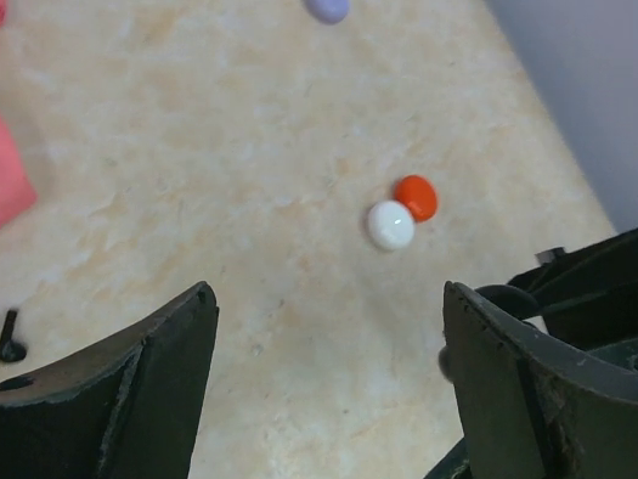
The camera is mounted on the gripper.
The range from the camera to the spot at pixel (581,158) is 0.714 m.
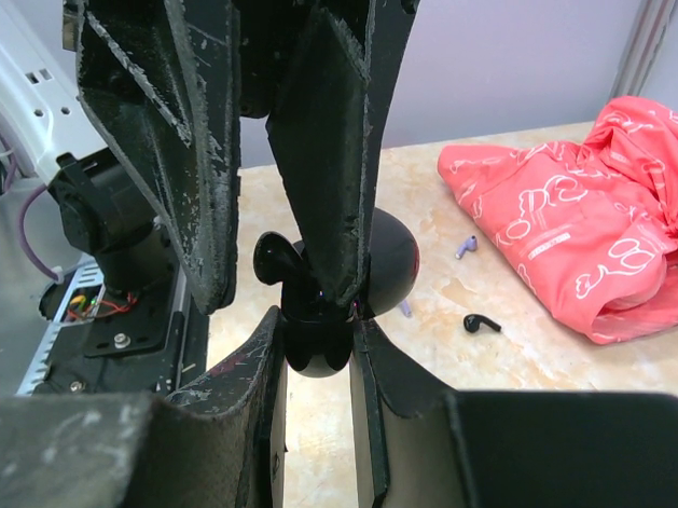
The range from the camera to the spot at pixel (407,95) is 0.691 m.
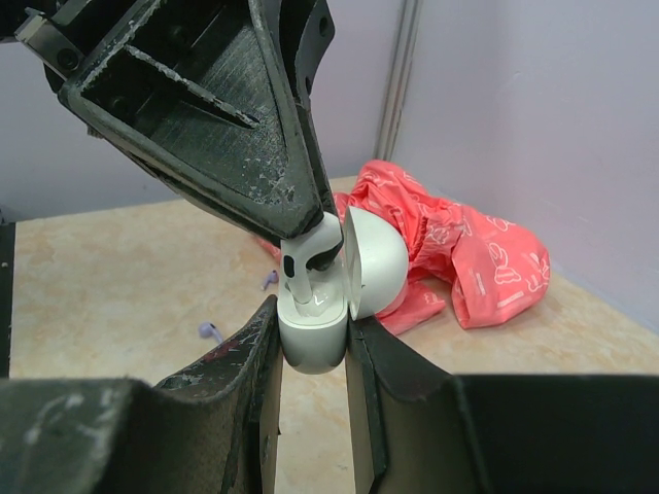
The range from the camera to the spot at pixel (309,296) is 0.113 m.
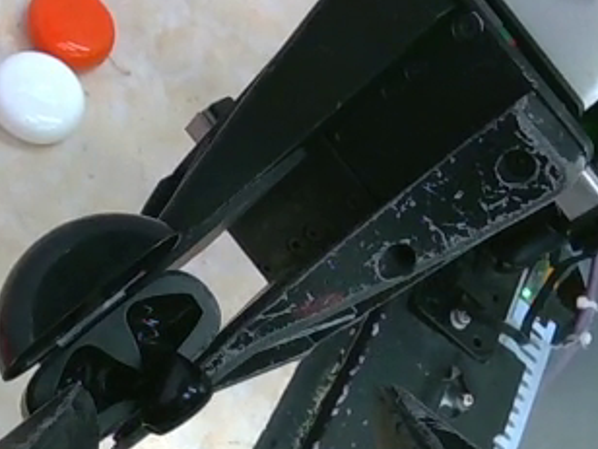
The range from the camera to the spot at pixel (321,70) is 0.173 m.
